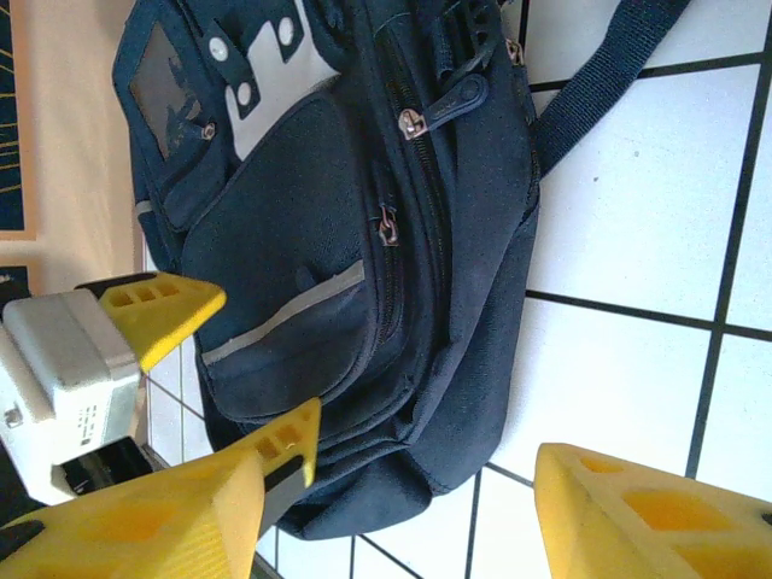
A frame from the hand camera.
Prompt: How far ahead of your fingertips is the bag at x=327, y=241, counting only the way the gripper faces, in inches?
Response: Still 6.4 in.

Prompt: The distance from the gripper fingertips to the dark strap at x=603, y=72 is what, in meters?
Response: Something like 0.188 m.

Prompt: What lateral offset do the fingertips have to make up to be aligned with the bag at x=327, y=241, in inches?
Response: 1.3 in left, more or less.

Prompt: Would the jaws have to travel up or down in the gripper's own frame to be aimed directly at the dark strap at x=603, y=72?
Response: Move the gripper up.

